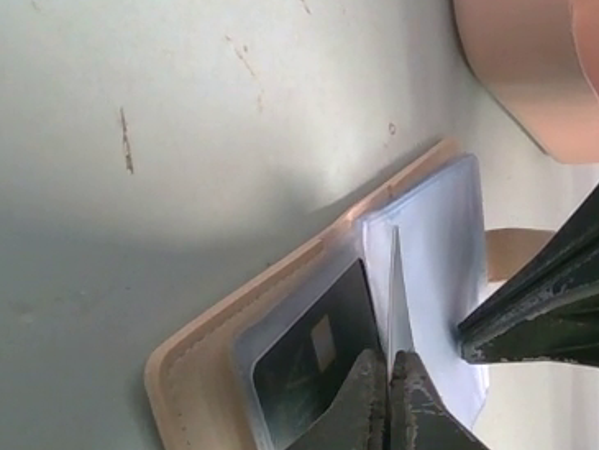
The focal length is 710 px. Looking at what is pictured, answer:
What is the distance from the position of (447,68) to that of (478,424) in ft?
0.457

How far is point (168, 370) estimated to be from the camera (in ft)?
0.419

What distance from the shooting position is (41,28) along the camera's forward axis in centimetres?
11.4

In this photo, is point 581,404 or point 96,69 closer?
point 96,69

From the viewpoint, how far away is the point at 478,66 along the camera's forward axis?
25.7 centimetres

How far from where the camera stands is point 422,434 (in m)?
0.094

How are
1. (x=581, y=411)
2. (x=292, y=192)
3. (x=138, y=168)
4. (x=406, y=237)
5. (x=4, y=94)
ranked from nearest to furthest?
(x=4, y=94)
(x=138, y=168)
(x=292, y=192)
(x=406, y=237)
(x=581, y=411)

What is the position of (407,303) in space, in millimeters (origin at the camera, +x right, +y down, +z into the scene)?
(32, 23, 203)

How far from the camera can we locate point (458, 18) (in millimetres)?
250

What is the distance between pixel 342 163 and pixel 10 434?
108 millimetres

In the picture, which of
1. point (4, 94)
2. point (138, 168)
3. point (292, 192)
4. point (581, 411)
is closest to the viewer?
point (4, 94)

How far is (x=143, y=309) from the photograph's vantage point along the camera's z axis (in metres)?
0.128

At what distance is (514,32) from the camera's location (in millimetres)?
239

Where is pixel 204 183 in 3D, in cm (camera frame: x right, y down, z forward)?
(-1.8, -0.8, 14.3)

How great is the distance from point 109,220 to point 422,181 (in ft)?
0.391

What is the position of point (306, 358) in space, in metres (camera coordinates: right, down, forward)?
(0.002, 0.030, 0.157)

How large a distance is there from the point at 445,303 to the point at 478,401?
0.054 meters

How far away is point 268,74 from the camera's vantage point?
0.161 metres

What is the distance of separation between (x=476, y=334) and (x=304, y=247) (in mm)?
83

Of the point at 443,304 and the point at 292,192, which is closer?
the point at 292,192

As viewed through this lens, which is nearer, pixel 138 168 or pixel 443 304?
pixel 138 168

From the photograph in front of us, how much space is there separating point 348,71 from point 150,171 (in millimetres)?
79

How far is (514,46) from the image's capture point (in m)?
0.243
